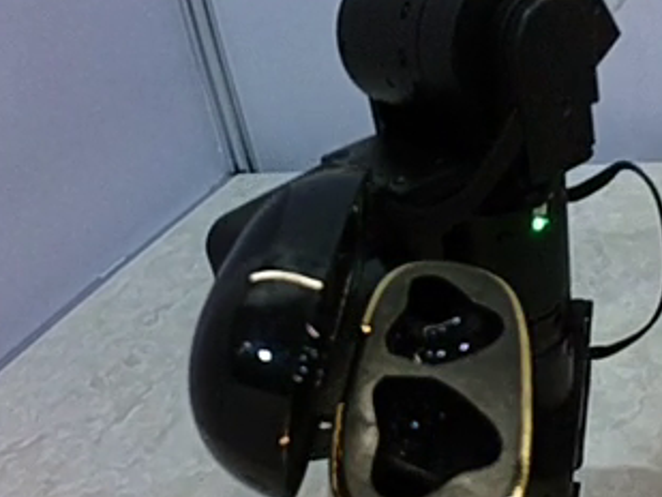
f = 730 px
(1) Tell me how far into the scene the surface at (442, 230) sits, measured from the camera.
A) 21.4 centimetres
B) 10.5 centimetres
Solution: A) 21.4 centimetres
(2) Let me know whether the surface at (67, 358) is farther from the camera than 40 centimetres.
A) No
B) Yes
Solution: B) Yes
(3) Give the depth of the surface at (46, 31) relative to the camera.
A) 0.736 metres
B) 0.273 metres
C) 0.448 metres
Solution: A) 0.736 metres
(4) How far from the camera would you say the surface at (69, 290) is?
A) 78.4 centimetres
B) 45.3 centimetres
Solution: A) 78.4 centimetres
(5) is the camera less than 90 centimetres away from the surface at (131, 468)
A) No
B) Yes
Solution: B) Yes
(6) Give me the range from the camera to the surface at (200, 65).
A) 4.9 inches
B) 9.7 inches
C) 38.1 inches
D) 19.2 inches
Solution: C) 38.1 inches
